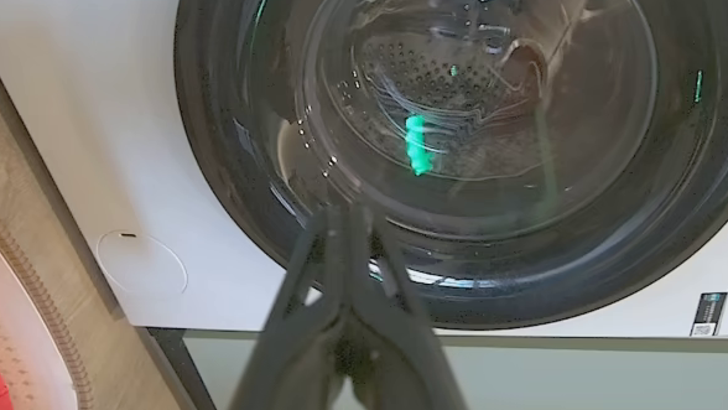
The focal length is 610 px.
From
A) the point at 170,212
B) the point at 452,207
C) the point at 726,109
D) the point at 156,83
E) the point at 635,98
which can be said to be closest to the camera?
the point at 726,109

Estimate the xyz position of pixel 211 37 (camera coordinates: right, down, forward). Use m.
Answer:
(-0.121, -0.132, 0.470)

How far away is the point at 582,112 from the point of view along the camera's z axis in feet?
1.684

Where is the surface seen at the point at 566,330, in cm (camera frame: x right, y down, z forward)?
(22.1, 13.6, 68.0)

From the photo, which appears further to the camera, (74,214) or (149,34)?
(74,214)

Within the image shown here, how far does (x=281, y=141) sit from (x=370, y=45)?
0.380 ft

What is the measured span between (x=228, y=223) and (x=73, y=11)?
25.1 cm

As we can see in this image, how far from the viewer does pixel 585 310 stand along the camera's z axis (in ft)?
1.938

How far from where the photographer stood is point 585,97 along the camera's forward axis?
504mm

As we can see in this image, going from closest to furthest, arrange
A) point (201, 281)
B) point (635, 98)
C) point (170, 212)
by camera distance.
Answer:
point (635, 98) → point (170, 212) → point (201, 281)

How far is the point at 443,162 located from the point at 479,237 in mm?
81

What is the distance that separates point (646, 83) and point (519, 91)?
0.100 meters

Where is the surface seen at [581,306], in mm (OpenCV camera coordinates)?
(207, 96, 589)

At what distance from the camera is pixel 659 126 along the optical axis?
1.613 feet

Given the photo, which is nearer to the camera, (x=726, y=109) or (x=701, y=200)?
(x=726, y=109)

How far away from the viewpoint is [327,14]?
483mm

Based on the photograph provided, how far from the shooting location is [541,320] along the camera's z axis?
605 millimetres

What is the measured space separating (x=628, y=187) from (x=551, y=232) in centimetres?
8.1

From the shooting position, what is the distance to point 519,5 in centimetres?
46.6

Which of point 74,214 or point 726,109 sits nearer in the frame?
point 726,109

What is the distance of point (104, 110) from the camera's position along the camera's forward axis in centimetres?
57.7

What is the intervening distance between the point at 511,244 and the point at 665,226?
134 millimetres

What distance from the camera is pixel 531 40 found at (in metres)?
0.483
